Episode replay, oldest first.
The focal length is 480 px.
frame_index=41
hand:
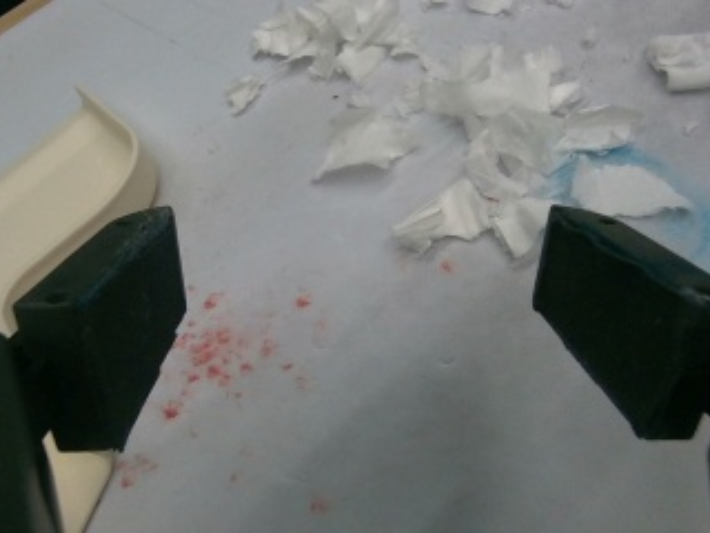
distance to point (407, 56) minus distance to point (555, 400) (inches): 3.4
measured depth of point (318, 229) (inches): 6.5
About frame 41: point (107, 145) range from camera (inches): 8.5
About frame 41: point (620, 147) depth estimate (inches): 6.2
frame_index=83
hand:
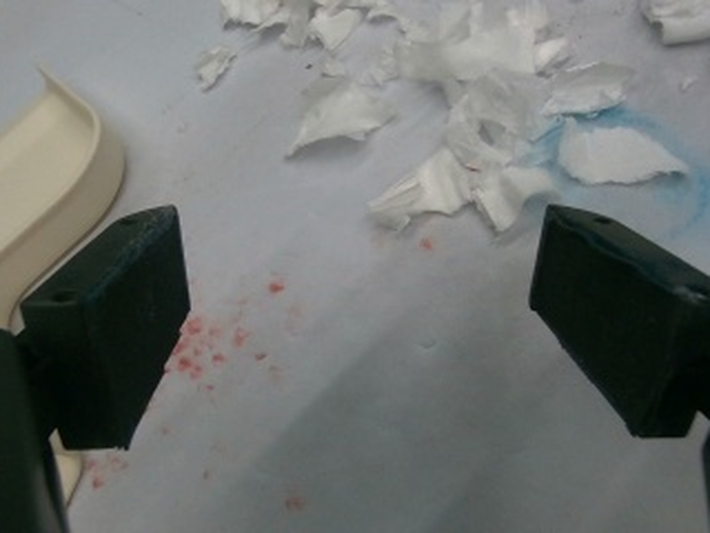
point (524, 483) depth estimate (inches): 4.1
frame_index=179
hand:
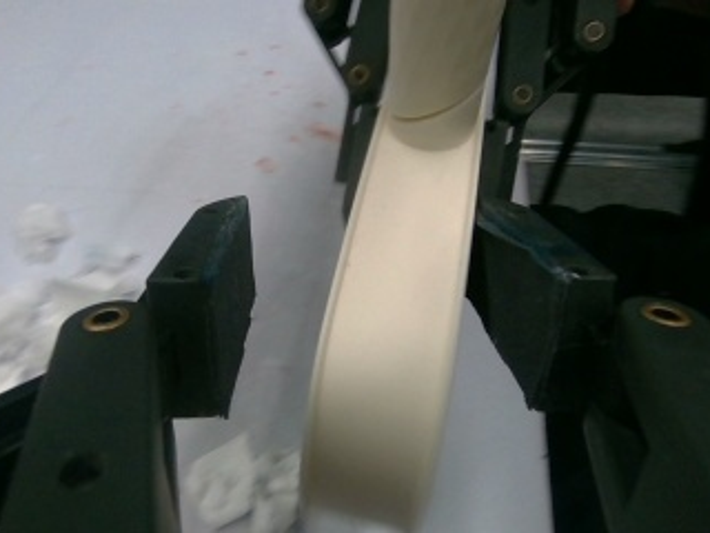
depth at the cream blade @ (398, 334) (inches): 3.5
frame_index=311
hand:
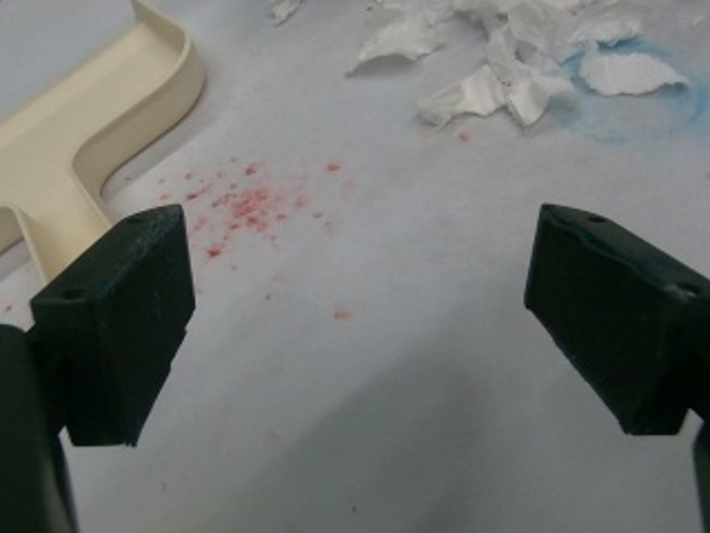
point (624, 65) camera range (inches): 6.5
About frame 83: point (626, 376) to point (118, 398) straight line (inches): 3.3
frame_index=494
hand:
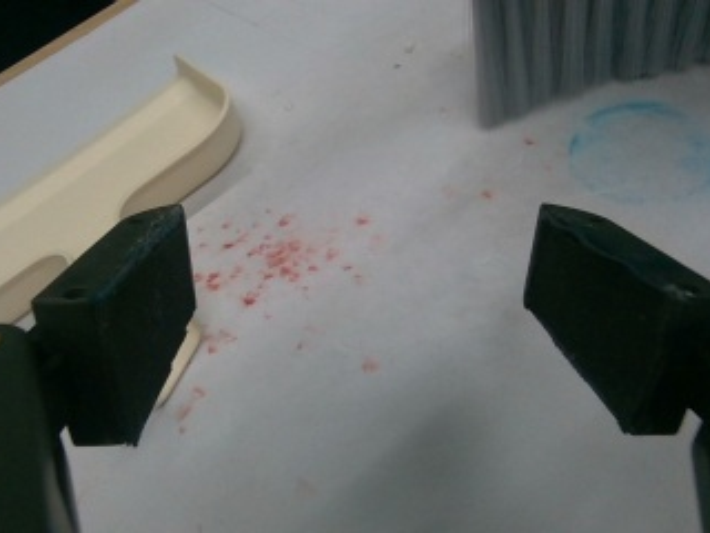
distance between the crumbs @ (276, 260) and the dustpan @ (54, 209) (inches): 5.5
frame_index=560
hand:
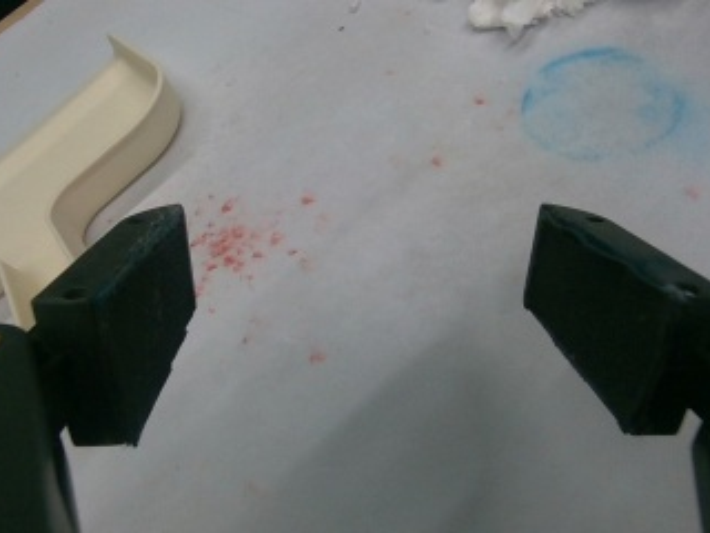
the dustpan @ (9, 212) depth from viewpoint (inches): 8.6
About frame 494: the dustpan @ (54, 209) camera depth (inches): 9.4
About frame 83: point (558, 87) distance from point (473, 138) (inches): 1.2
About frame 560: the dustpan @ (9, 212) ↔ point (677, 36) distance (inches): 10.9
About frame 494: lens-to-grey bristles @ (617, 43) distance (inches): 7.3
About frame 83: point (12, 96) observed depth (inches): 9.4
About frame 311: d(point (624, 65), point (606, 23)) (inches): 1.0
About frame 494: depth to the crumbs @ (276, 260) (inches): 7.1
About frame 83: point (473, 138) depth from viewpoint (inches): 6.0
